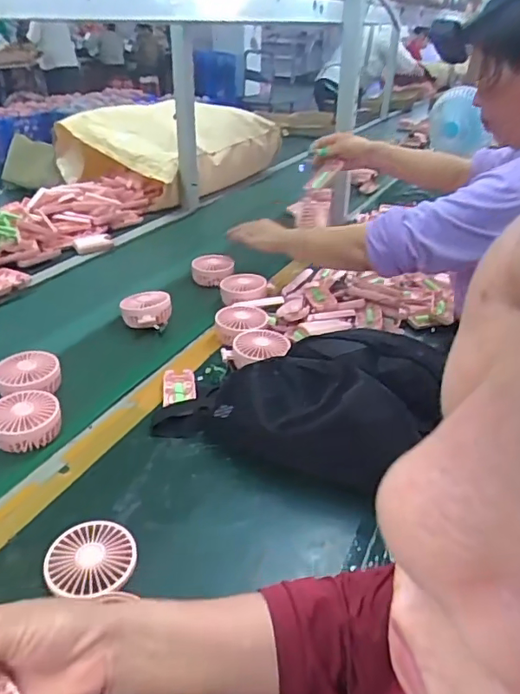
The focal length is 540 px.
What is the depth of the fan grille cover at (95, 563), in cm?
54.7
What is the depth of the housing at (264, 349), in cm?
83.8
